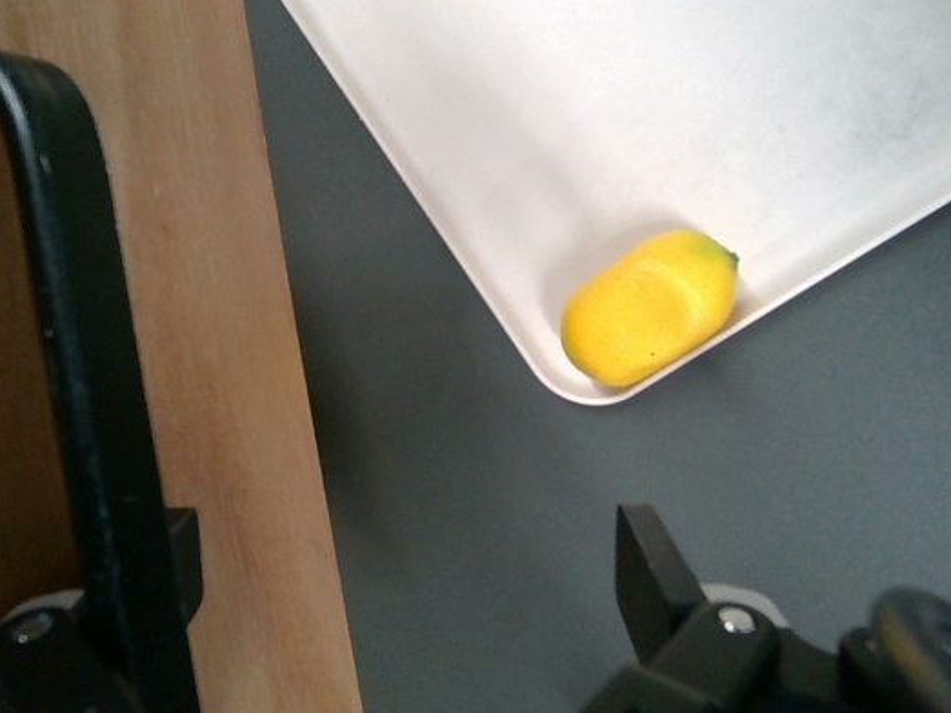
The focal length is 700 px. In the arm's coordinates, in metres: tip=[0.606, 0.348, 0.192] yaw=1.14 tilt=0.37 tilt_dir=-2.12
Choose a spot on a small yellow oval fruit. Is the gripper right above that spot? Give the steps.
Small yellow oval fruit: pixel (662, 299)
Going straight down, the gripper lands at: (567, 363)
Error right in the image ≈ 0.042 m
Error up in the image ≈ 0.031 m
Image right, in the arm's axes = (cos(yaw), sin(yaw)) = (cos(1.14), sin(1.14)) = (0.418, 0.909)
Image up, in the arm's axes = (-sin(yaw), cos(yaw)) = (-0.909, 0.418)
Move = error right × image right + error up × image up = 0.042 × (0.418, 0.909) + 0.031 × (-0.909, 0.418) = (-0.011, 0.051) m
New position = tip + move = (0.606, 0.348) + (-0.011, 0.051) = (0.595, 0.399) m
Length of the move = √((-0.011)² + 0.051²) = 0.052 m
Lined up (within 0.02 m)? 0.052 ≥ 0.02, so no
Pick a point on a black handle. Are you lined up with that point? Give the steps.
Black handle: pixel (133, 621)
Going straight down, the gripper lands at: (567, 363)
Error right in the image ≈ -0.020 m
Error up in the image ≈ 0.004 m
Image right, in the arm's axes = (cos(yaw), sin(yaw)) = (cos(1.14), sin(1.14)) = (0.418, 0.909)
Image up, in the arm's axes = (-sin(yaw), cos(yaw)) = (-0.909, 0.418)
Move = error right × image right + error up × image up = -0.020 × (0.418, 0.909) + 0.004 × (-0.909, 0.418) = (-0.012, -0.017) m
New position = tip + move = (0.606, 0.348) + (-0.012, -0.017) = (0.594, 0.331) m
Length of the move = √((-0.012)² + (-0.017)²) = 0.021 m
Lined up (within 0.02 m)? 0.021 ≥ 0.02, so no
